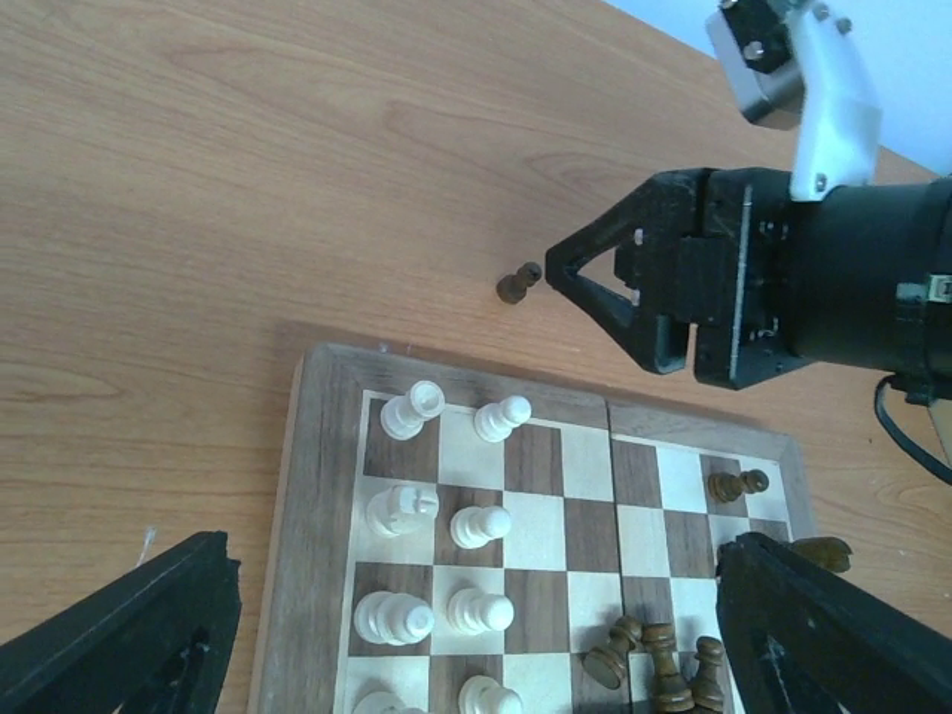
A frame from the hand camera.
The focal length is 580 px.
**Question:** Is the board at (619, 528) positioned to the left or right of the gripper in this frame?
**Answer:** right

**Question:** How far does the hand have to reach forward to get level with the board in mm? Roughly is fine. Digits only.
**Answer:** 134

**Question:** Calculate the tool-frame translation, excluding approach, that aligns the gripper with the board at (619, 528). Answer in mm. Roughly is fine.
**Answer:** right: 64 / down: 107

